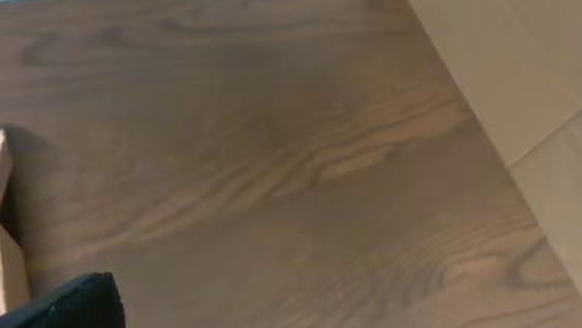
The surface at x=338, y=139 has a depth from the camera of 26.7 in.
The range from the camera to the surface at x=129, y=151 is 24.4 in.
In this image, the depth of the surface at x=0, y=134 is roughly 22.5 in.
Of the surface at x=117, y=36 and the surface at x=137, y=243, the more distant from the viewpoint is the surface at x=117, y=36.
